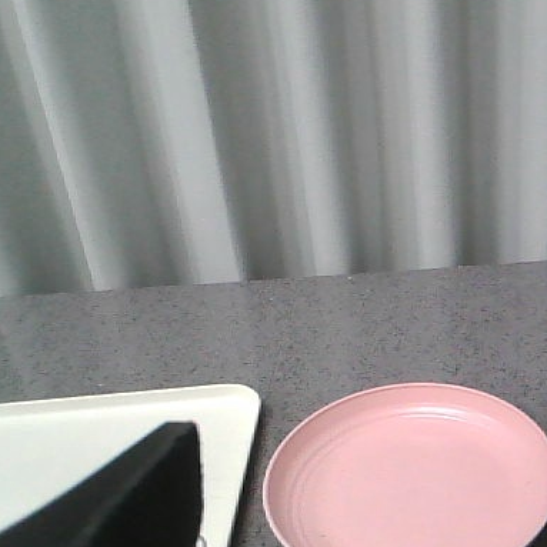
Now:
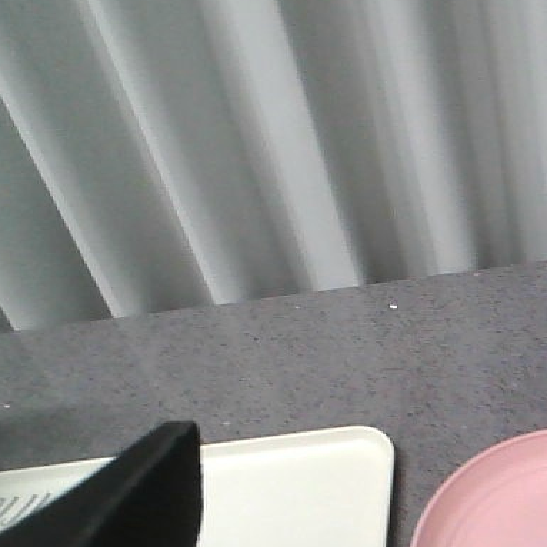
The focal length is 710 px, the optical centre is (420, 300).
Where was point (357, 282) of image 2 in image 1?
[239, 278]
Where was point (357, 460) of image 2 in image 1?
[225, 410]
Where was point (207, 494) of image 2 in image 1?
[79, 437]
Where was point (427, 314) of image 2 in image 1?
[301, 306]
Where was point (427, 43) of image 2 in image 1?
[318, 68]
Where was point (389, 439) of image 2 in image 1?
[257, 394]
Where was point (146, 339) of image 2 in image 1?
[22, 316]
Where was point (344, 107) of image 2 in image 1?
[240, 116]
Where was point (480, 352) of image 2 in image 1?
[345, 335]
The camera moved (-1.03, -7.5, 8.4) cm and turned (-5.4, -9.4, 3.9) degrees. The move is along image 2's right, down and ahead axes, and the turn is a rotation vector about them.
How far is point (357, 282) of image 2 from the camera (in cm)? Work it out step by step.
In image 1: (239, 278)
Lens distortion: small
Corrected for the turn = (239, 278) rotated by (5.4, 9.4, -3.9) degrees = (355, 220)
Parallax in y = 220 - 282 = -62 px
Pixels from centre = 220 - 300 = -80 px
Depth = (focal length × move down - pixels from centre × move ahead) / parallax = (710 × (-7.5) - (-80) × 8.4) / (-62) = (-5325 - (-672)) / (-62) = -4653 / (-62) = 75.0 cm
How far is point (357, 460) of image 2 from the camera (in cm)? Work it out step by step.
In image 1: (225, 410)
Lens distortion: small
Corrected for the turn = (225, 410) rotated by (5.4, 9.4, -3.9) degrees = (353, 349)
Parallax in y = 349 - 460 = -111 px
Pixels from centre = 349 - 300 = 49 px
Depth = (focal length × move down - pixels from centre × move ahead) / parallax = (710 × (-7.5) - 49 × 8.4) / (-111) = (-5325 - 411.6) / (-111) = -5736.6 / (-111) = 51.7 cm
